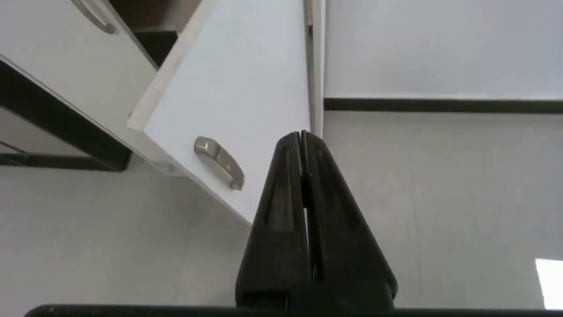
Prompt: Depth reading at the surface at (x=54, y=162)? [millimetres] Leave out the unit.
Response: 1156

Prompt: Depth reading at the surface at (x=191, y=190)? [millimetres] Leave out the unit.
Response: 1057

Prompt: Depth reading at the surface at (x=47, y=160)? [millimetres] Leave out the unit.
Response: 1159

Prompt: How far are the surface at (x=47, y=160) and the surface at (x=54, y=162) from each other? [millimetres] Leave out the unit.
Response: 29

